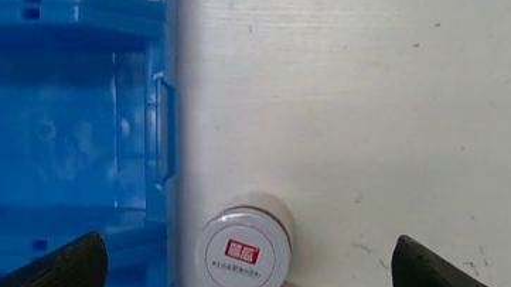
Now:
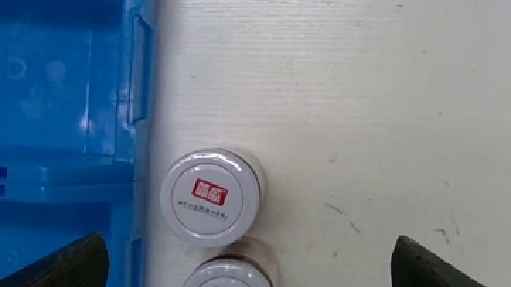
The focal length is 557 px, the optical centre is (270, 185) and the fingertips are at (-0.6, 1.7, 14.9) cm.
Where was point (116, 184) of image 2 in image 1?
[150, 245]
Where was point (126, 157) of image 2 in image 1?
[157, 217]
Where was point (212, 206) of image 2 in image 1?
[245, 265]
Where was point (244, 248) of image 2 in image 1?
out of view
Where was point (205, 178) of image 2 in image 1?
[237, 239]
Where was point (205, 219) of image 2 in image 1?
[240, 278]
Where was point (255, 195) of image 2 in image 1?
[286, 249]
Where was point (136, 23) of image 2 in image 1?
[159, 85]
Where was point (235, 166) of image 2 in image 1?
[264, 222]
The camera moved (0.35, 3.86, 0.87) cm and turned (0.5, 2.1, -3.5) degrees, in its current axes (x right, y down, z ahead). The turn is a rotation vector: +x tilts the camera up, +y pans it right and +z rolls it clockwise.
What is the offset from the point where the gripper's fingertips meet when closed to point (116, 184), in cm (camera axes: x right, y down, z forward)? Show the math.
Same point in image 1: (150, 245)
Lens distortion: small
With the camera's turn undone = (150, 245) rotated by (-0.5, -2.1, 3.5) degrees = (125, 242)
Parallax in y = 242 - 184 = 58 px
Pixels from centre = 242 - 185 = 57 px
Depth = (focal length * move down - pixels from centre * move ahead) / parallax = (557 * 3.86 - 57 * 0.87) / 58 = (2150.02 - 49.59) / 58 = 2100.43 / 58 = 36.2 cm
Right of the camera = (x - centre x) * depth / focal length = (116 - 270) * 36.2 / 557 = -10.0 cm
Down from the camera = (y - centre y) * depth / focal length = (184 - 185) * 36.2 / 557 = -0.1 cm
From the fingertips = (right, down, depth) - fingertips = (-10.0, -0.1, 36.2) - (-0.6, 1.7, 14.9) = (-9.4, -1.8, 21.3) cm
If I closed now, would that point be between the fingertips? no
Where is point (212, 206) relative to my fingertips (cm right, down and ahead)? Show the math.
Same point in image 1: (245, 265)
Lens distortion: small
With the camera's turn undone = (245, 265) rotated by (-0.5, -2.1, 3.5) degrees = (219, 268)
Parallax in y = 268 - 206 = 62 px
Pixels from centre = 268 - 185 = 83 px
Depth = (focal length * move down - pixels from centre * move ahead) / parallax = (557 * 3.86 - 83 * 0.87) / 62 = (2150.02 - 72.21) / 62 = 2077.81 / 62 = 33.5 cm
Right of the camera = (x - centre x) * depth / focal length = (212 - 270) * 33.5 / 557 = -3.5 cm
Down from the camera = (y - centre y) * depth / focal length = (206 - 185) * 33.5 / 557 = 1.3 cm
From the fingertips = (right, down, depth) - fingertips = (-3.5, 1.3, 33.5) - (-0.6, 1.7, 14.9) = (-2.9, -0.4, 18.6) cm
If I closed now, would that point be between the fingertips? no
